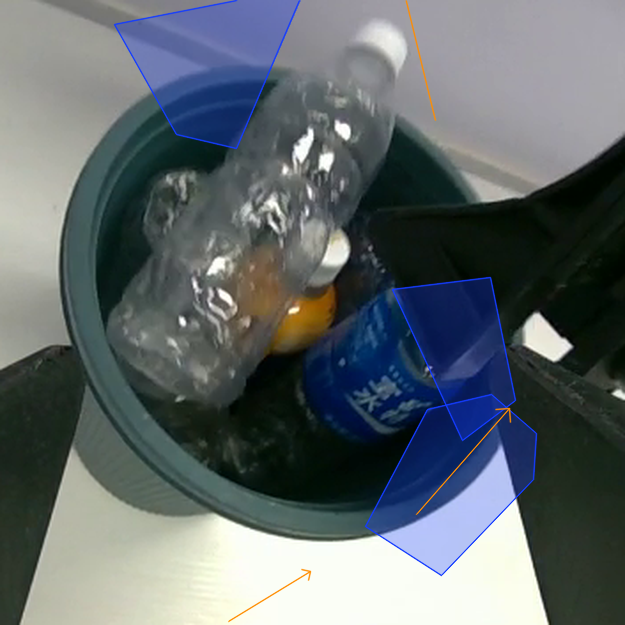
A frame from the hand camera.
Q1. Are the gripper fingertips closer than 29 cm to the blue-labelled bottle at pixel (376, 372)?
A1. yep

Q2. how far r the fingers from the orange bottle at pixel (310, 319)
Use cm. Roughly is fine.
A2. The distance from the fingertips to the orange bottle at pixel (310, 319) is 22 cm.

